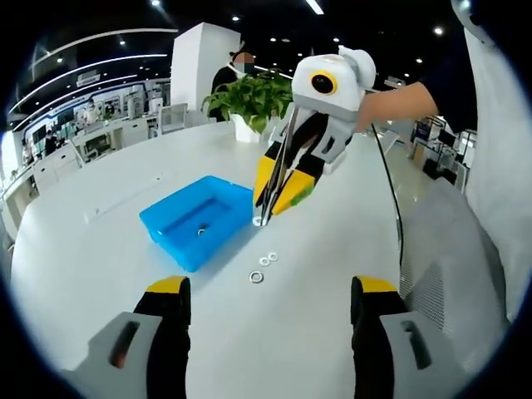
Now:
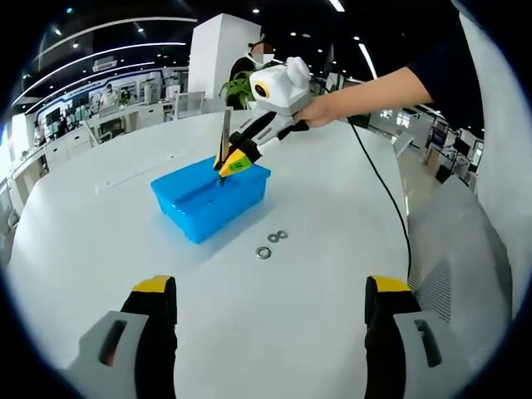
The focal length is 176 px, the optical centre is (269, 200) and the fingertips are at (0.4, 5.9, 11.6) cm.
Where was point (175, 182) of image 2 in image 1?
[164, 210]
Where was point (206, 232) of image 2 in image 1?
[199, 260]
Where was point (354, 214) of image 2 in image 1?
[345, 227]
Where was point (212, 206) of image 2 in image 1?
[203, 234]
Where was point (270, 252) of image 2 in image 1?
[263, 276]
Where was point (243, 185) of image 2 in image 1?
[230, 209]
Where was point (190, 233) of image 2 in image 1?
[184, 263]
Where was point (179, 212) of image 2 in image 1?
[170, 242]
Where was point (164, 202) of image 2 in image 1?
[154, 232]
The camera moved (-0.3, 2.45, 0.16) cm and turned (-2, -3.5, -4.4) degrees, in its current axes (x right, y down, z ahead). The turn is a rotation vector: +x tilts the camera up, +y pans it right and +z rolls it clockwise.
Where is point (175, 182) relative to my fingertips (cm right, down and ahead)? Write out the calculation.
Match in image 1: (164, 210)
Lens distortion: too large to triangulate
Depth by eye ≈ 26.6 cm
Right of the camera ≈ -15.9 cm
Down from the camera ≈ -3.1 cm
Offset = (right, down, depth) - fingertips = (-15.9, -3.1, 26.6) - (0.4, 5.9, 11.6) = (-16.3, -9.0, 15.0) cm
Between the fingers? no
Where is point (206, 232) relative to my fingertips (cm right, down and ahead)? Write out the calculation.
Match in image 1: (199, 260)
Lens distortion: too large to triangulate
Depth by eye ≈ 21.8 cm
Right of the camera ≈ -8.3 cm
Down from the camera ≈ 4.2 cm
Offset = (right, down, depth) - fingertips = (-8.3, 4.2, 21.8) - (0.4, 5.9, 11.6) = (-8.7, -1.7, 10.2) cm
Between the fingers? no
